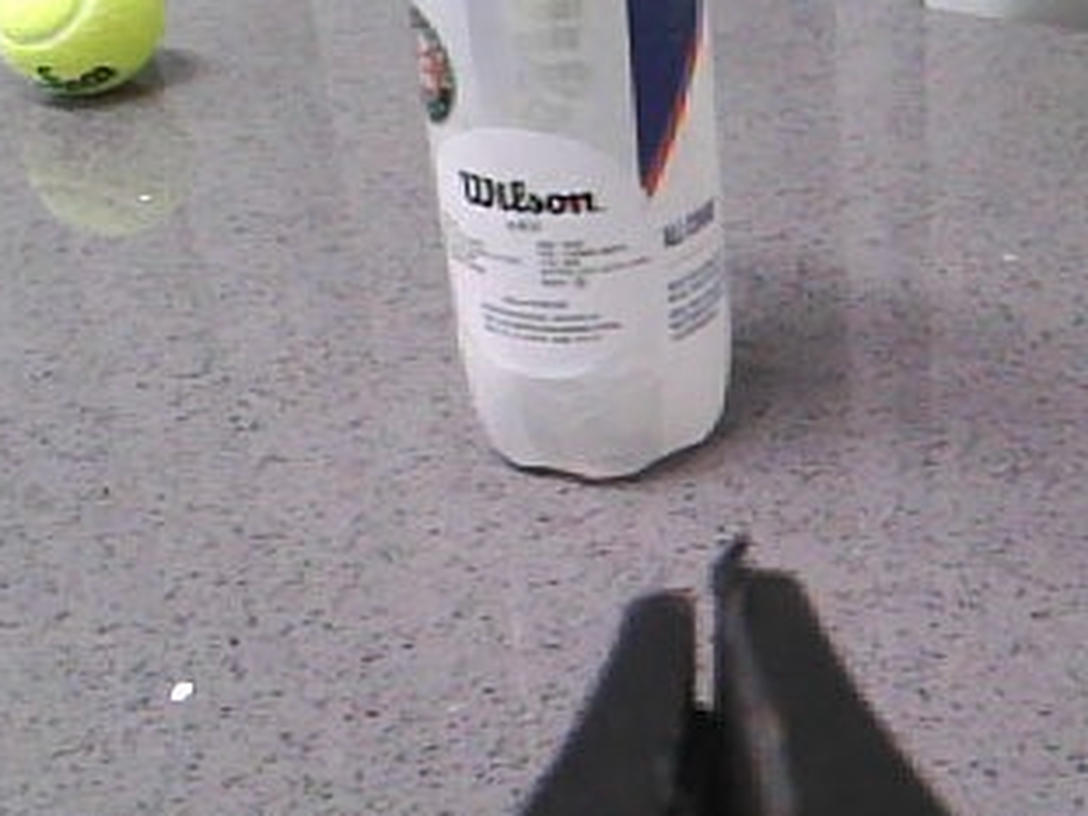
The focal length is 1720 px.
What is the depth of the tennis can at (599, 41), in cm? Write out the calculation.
Actual size ~ 6.9 cm
Edge pixels: (421, 68), (708, 25)
Size in pixels = sqrt((708 - 421)**2 + (68 - 25)**2) = 290 px
Depth = focal length * actual size / size in pixels = 1720 * 6.9 / 290 = 40.9 cm
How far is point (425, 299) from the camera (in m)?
0.55
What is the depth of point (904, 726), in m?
0.37
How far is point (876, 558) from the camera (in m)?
0.42
